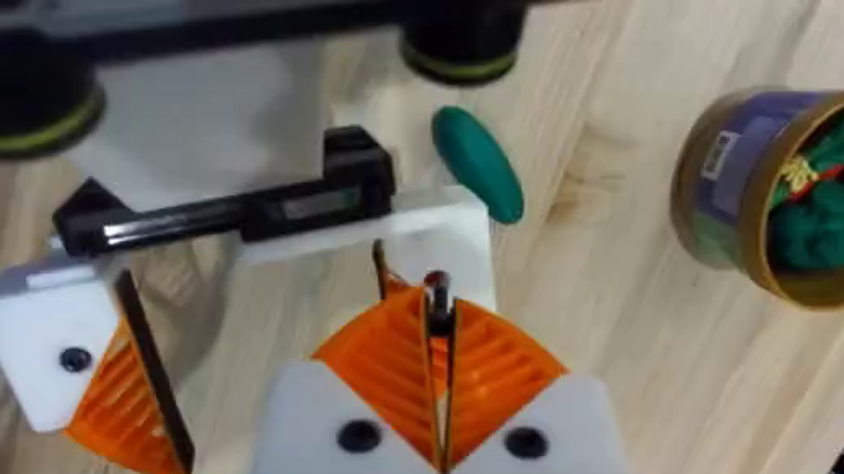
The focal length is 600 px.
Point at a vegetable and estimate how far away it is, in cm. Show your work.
Location: (478, 163)
Edges: (438, 109), (520, 219)
Size in the image = √((520 − 438)² + (219 − 109)²) = 137 px
Physical size ≈ 8.8 cm
Depth = focal length × physical size / size in the image = 600 × 8.8 / 137 = 38.5 cm
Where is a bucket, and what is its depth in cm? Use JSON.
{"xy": [727, 179], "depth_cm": 38.4}
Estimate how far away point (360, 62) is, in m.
0.36
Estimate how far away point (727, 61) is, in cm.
41.8
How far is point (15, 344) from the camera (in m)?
0.19
